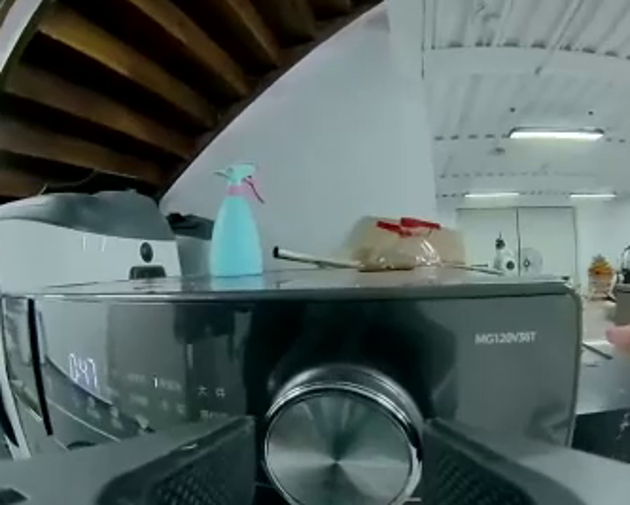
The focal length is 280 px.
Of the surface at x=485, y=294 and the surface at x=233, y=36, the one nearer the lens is the surface at x=485, y=294.
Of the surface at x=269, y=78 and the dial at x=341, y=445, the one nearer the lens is the dial at x=341, y=445.
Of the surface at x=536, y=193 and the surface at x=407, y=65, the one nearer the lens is the surface at x=407, y=65.
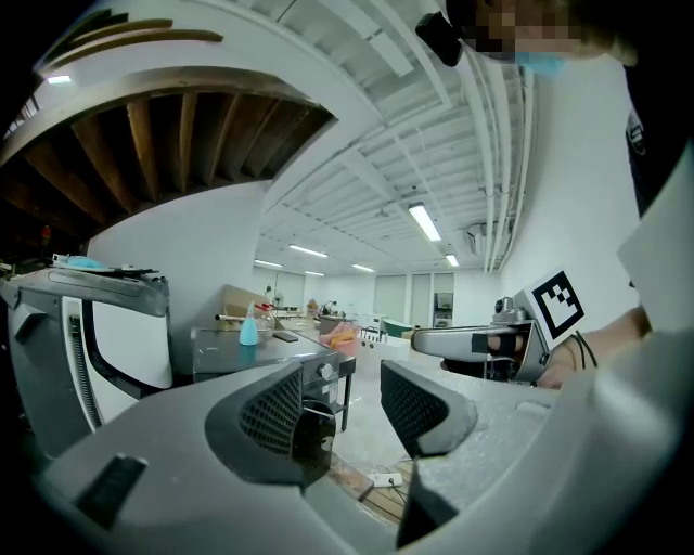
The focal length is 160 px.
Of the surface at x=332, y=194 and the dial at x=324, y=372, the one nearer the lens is the dial at x=324, y=372.
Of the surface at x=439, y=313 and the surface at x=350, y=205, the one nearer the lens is the surface at x=350, y=205.
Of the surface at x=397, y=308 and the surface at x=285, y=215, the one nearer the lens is the surface at x=285, y=215.
